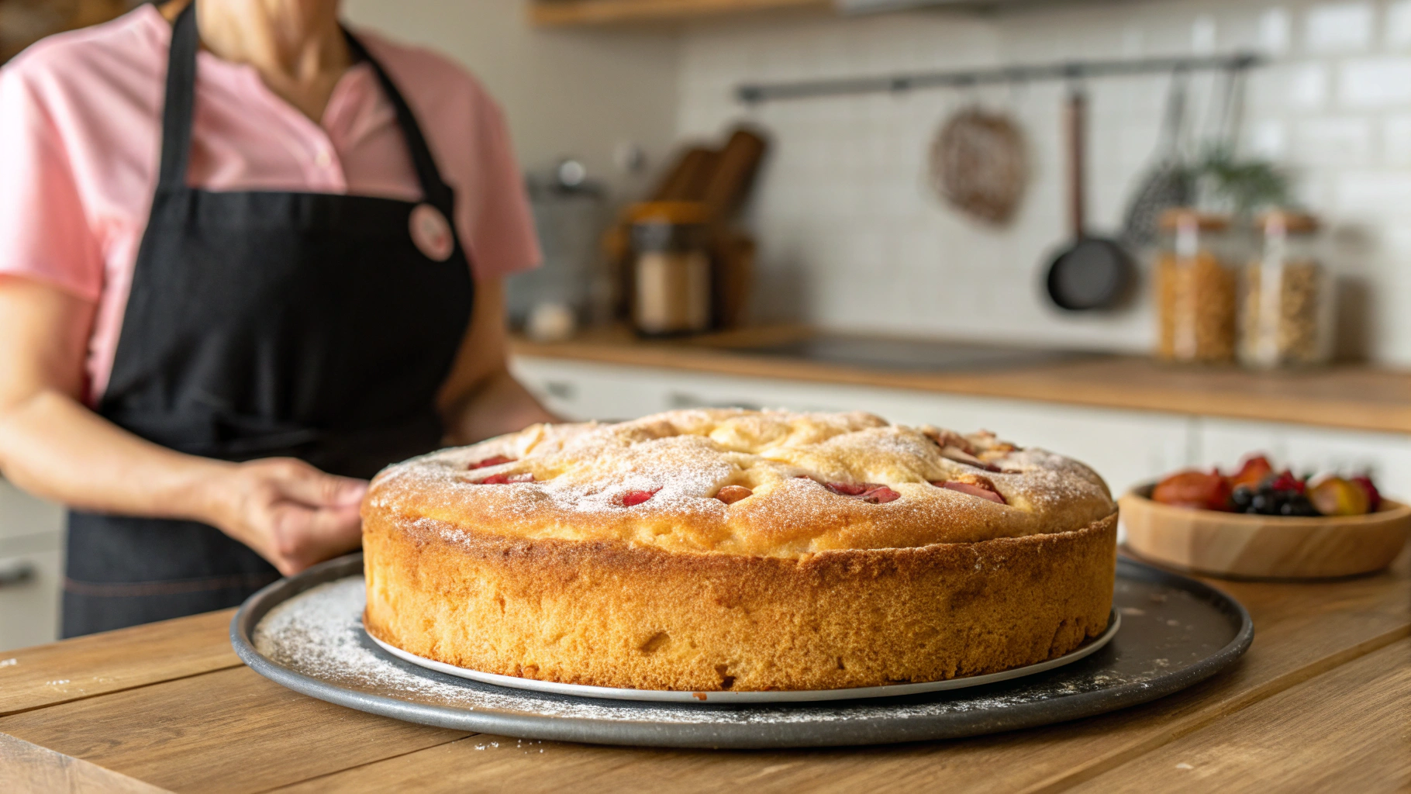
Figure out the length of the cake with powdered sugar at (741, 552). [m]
0.263 metres
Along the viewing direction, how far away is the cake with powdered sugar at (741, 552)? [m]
0.744 metres
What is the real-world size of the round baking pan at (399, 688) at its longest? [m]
0.350 metres
